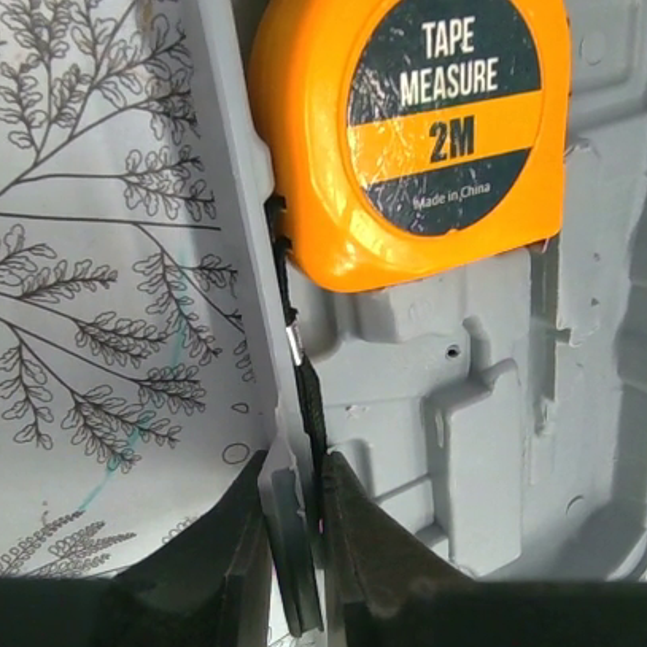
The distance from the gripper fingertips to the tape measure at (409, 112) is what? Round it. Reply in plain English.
Approximately 3 inches.
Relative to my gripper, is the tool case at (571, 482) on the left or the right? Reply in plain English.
For the tool case at (571, 482), it's right.
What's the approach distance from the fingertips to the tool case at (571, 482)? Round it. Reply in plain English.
Around 1 inch to go.
